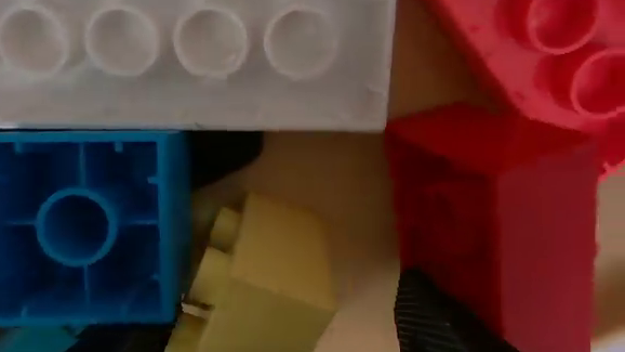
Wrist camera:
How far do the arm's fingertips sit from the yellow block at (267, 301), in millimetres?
27

